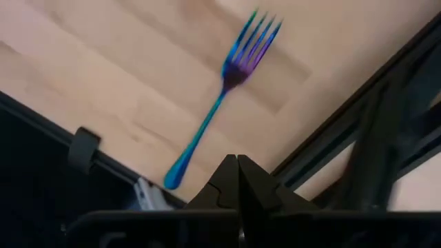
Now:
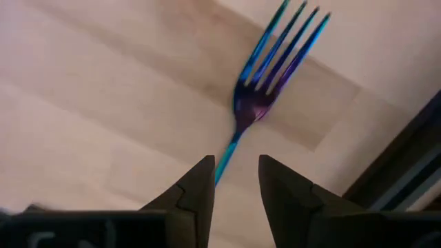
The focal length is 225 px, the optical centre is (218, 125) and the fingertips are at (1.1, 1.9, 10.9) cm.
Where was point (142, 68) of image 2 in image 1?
[165, 40]
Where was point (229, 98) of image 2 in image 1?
[220, 68]
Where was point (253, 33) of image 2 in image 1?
[238, 24]
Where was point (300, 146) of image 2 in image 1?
[265, 110]
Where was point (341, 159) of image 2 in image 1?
[295, 123]
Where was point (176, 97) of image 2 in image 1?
[184, 62]
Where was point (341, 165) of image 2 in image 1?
[296, 128]
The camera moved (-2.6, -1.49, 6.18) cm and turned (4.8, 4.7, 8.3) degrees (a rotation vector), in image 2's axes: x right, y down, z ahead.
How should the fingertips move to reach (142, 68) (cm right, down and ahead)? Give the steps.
Same point in image 1: (165, 40)
Lens distortion: small
Corrected for the turn = (165, 40) rotated by (-4.8, -4.7, -8.3) degrees = (136, 69)
Disparity in x = 136 - 142 = -6 px, too small to triangulate
Depth ≈ 12.2 cm
Right of the camera = (x - centre x) · depth / focal length = (142 - 218) · 12.2 / 225 = -4.1 cm
Down from the camera = (y - centre y) · depth / focal length = (68 - 125) · 12.2 / 225 = -3.1 cm
From the fingertips = (right, down, depth) - fingertips = (-4.1, -3.1, 12.2) - (1.1, 1.9, 10.9) = (-5.2, -5.0, 1.3) cm
Between the fingers? no
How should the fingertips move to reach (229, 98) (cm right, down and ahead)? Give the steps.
Same point in image 1: (220, 68)
Lens distortion: small
Corrected for the turn = (220, 68) rotated by (-4.8, -4.7, -8.3) degrees = (195, 89)
Disparity in x = 195 - 229 = -34 px
Pixels from centre = 195 - 218 = -23 px
Depth = (focal length · move right - pixels from centre · move ahead) / disparity = (225 · (-2.6) - (-23) · 6.18) / (-34) = (-585 - (-142.14)) / (-34) = -442.86 / (-34) = 13.0 cm
Right of the camera = (x - centre x) · depth / focal length = (229 - 218) · 13.0 / 225 = 0.6 cm
Down from the camera = (y - centre y) · depth / focal length = (98 - 125) · 13.0 / 225 = -1.6 cm
From the fingertips = (right, down, depth) - fingertips = (0.6, -1.6, 13.0) - (1.1, 1.9, 10.9) = (-0.5, -3.5, 2.1) cm
Between the fingers? no
